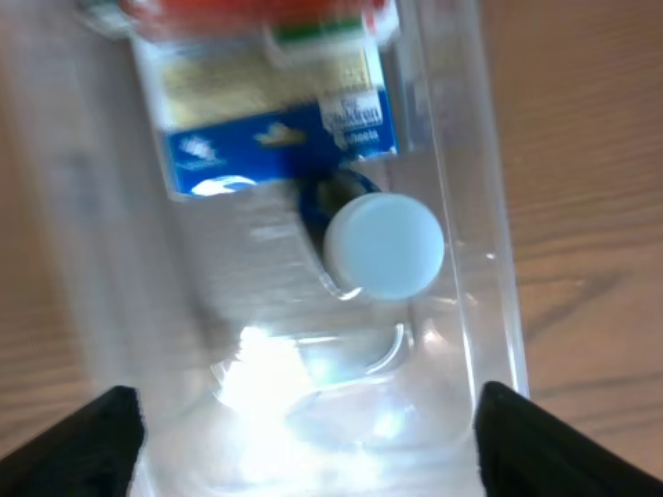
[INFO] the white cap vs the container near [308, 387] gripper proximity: white cap
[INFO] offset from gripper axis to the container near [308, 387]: 0.006 m to the right, then 0.104 m down
